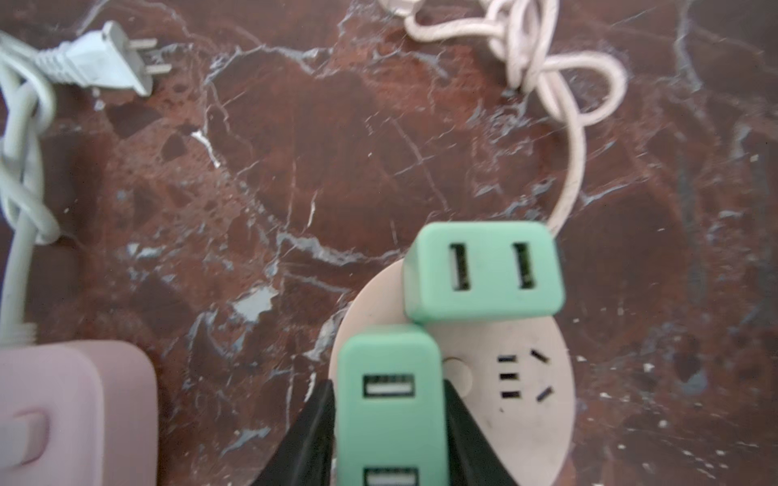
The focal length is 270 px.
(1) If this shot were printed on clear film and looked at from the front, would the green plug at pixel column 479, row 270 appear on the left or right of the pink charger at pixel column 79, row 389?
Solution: Right
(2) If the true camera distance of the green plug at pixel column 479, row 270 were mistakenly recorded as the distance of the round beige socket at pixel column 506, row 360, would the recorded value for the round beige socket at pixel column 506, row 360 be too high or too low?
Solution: Too low
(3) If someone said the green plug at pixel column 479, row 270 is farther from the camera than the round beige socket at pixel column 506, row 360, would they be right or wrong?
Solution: Wrong
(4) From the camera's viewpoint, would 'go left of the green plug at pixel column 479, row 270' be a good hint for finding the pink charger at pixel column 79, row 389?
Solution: Yes
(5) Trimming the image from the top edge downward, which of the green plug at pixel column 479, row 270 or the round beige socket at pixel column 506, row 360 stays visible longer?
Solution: The round beige socket
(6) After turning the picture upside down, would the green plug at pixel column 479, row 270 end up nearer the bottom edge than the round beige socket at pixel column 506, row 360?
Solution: Yes
